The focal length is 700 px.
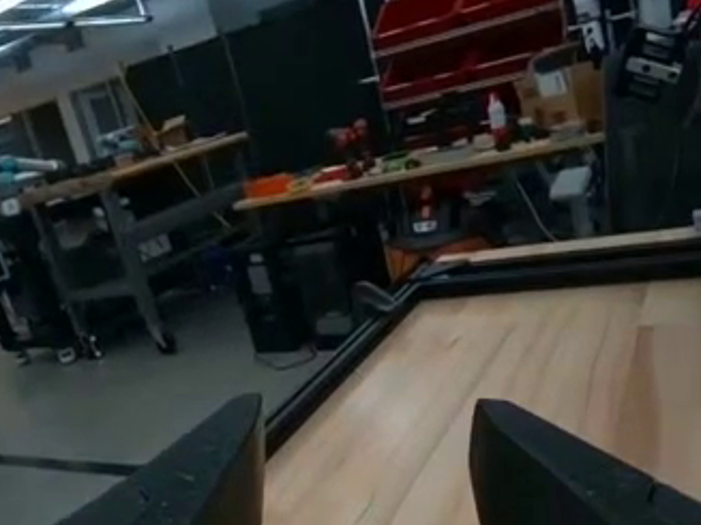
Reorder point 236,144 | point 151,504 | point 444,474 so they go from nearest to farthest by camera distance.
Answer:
point 151,504, point 444,474, point 236,144

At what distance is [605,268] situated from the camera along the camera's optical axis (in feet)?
2.47

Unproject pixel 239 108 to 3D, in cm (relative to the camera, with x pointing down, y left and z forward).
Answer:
(-93.8, 68.8, 429.0)

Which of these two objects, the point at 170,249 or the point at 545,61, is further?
the point at 170,249

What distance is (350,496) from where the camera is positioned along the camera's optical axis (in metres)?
0.45

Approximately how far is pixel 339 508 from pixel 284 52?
13.267 feet

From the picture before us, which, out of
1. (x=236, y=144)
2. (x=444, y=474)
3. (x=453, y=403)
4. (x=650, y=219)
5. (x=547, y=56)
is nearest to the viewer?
(x=444, y=474)

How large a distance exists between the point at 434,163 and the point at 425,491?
2.75 meters

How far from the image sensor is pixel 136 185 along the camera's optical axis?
3.89 metres

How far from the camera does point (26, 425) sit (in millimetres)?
3250

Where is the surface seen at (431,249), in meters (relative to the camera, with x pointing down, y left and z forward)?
(-0.052, -0.354, 3.101)

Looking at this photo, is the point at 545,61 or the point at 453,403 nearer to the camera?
the point at 453,403

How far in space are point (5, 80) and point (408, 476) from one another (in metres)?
5.52

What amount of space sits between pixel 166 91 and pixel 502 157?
99.47 inches

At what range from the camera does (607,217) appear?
2292 millimetres

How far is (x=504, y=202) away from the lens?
314.5cm

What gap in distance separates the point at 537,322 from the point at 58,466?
260.3 centimetres

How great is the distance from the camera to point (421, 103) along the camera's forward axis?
3689 millimetres

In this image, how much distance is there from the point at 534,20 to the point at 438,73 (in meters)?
0.52

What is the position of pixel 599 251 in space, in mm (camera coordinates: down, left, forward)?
(-11, -284, 812)

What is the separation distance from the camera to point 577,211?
2.30 meters

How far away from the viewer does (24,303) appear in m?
4.05

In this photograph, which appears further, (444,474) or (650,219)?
(650,219)
